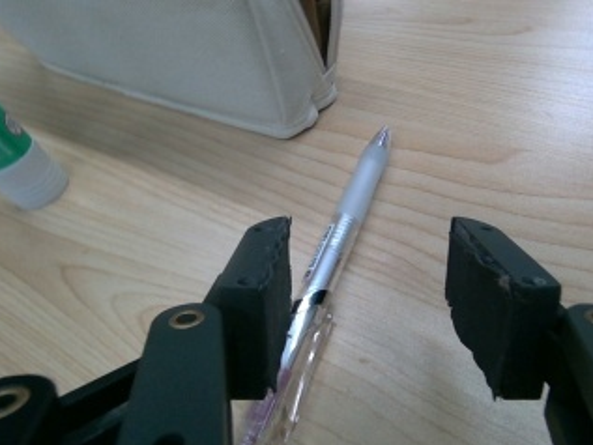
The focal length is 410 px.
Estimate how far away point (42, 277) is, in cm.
16.5
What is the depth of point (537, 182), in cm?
16.4
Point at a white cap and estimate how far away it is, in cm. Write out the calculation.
Pixel: (32, 182)
Edges: (7, 197), (47, 158)
Size in pixels = sqrt((47 - 7)^2 + (197 - 158)^2) = 56 px
Actual size ≈ 2.4 cm
Depth = focal length * actual size / size in pixels = 410 * 2.4 / 56 = 17.6 cm
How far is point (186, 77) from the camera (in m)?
0.188
